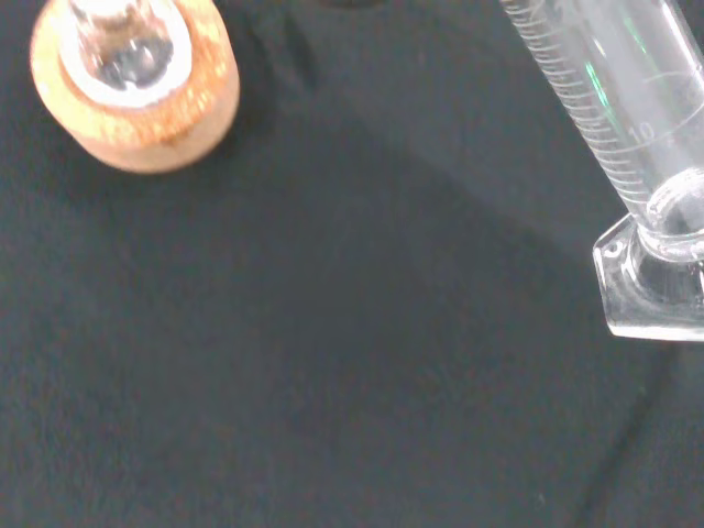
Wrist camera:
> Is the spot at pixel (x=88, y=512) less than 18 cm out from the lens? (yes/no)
No
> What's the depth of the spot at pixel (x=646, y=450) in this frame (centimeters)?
Around 28.2 cm.
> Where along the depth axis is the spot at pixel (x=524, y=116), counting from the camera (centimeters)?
31.0 cm.
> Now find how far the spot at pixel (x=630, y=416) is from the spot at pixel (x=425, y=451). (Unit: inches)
About 3.5 in.
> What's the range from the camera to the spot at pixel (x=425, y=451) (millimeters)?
The camera is 278 mm from the spot at pixel (x=425, y=451).
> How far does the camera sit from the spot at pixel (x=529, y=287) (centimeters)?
Roughly 29.4 cm.
